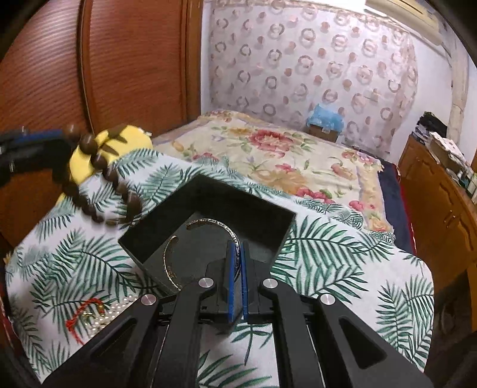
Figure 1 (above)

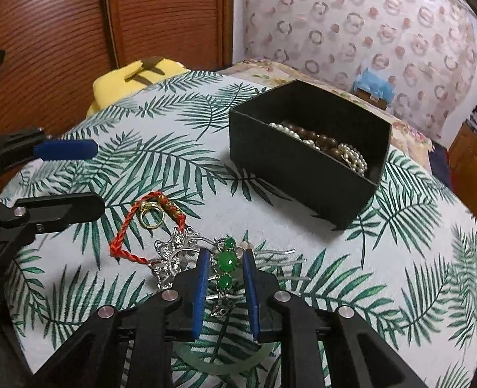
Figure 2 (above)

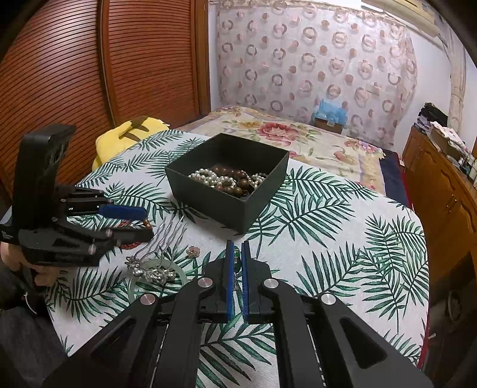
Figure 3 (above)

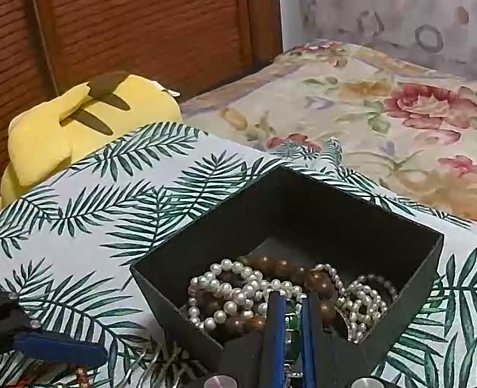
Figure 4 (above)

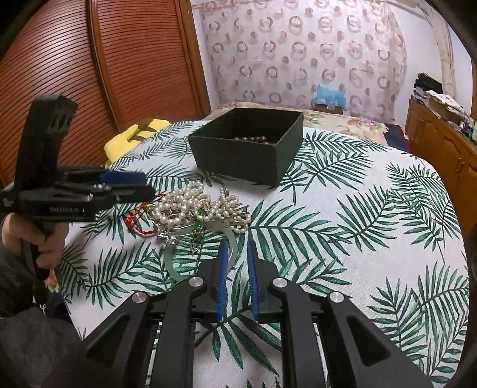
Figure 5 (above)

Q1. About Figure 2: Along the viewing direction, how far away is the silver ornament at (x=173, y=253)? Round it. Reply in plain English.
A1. Estimated at 0.13 metres.

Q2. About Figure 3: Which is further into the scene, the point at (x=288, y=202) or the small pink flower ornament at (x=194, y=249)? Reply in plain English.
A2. The point at (x=288, y=202), by depth.

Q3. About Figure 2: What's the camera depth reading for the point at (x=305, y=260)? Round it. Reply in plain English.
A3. I'd estimate 0.14 metres.

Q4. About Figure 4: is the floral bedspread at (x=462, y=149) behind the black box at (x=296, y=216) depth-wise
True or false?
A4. True.

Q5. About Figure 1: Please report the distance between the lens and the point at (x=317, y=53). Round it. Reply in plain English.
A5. Estimated at 1.23 metres.

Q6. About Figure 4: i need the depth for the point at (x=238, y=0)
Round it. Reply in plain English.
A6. Somewhere near 1.28 metres.

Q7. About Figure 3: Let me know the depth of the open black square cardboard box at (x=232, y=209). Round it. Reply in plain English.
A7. Maybe 0.20 metres.

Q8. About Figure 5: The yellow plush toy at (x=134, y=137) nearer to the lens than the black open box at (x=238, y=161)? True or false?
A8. False.

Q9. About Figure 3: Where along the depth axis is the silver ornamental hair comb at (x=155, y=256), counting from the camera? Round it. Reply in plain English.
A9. Approximately 0.20 metres.

